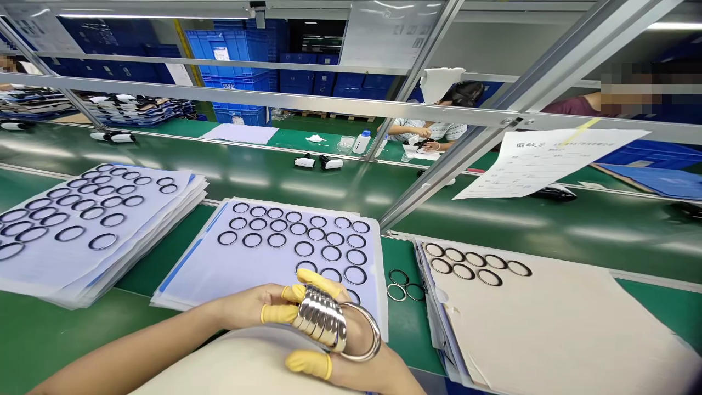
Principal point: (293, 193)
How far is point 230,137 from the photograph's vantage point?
4.227 ft

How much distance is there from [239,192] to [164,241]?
2.063ft

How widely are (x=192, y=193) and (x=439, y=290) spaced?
864mm

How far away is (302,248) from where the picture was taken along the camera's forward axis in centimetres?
48.4

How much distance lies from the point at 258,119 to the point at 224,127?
1.159 feet

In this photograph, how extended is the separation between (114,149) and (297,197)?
4.777ft

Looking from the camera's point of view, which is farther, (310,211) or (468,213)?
(468,213)

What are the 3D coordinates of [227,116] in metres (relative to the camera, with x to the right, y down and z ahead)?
(-0.604, -0.935, 1.578)

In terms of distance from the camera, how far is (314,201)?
134.5 centimetres

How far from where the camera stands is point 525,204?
77.4cm

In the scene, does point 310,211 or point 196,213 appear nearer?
point 310,211

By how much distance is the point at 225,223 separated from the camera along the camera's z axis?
0.55 meters

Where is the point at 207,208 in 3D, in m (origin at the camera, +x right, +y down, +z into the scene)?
(-0.382, 0.087, 0.768)

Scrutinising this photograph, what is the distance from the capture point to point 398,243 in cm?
63.3

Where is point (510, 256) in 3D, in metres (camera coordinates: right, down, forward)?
(0.707, 0.272, 0.563)

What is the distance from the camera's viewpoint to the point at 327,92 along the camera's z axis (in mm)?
3800

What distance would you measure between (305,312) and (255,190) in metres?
1.22

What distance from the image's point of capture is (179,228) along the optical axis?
26.51 inches

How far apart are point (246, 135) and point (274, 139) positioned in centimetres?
24.1

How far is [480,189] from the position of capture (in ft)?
1.06
